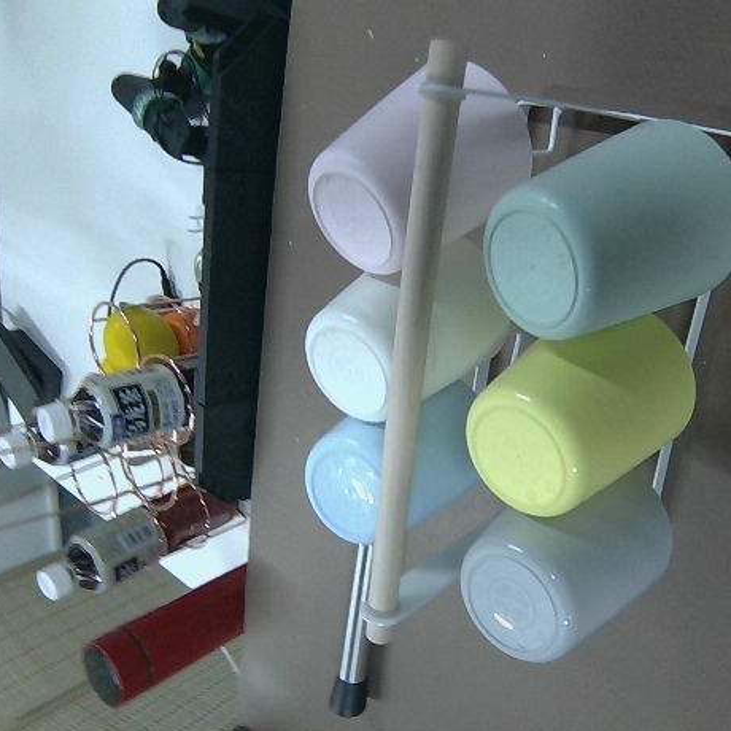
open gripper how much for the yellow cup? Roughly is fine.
~62 mm
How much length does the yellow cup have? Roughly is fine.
~98 mm
